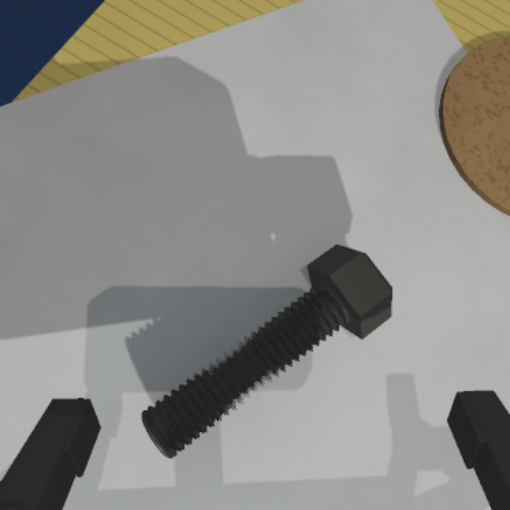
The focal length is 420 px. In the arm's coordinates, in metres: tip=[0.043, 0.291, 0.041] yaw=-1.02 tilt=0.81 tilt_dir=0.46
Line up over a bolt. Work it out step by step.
Bolt: at (280, 341)
Spot straight below the gripper: (261, 394)
Gap right in the image ≈ 0.005 m
Gap up in the image ≈ 0.020 m
Image right, in the arm's axes = (cos(yaw), sin(yaw)) = (cos(-1.02), sin(-1.02)) = (0.523, -0.852)
Image up, in the arm's axes = (-sin(yaw), cos(yaw)) = (0.852, 0.523)
Move = gap right × image right + gap up × image up = 0.005 × (0.523, -0.852) + 0.020 × (0.852, 0.523) = (0.020, 0.006) m
Target = tip + move = (0.043, 0.291) + (0.020, 0.006) = (0.063, 0.297) m
Distance to move = √(0.020² + 0.006²) = 0.021 m
Lined up before moving (within 0.02 m)? 0.021 ≥ 0.02, so no
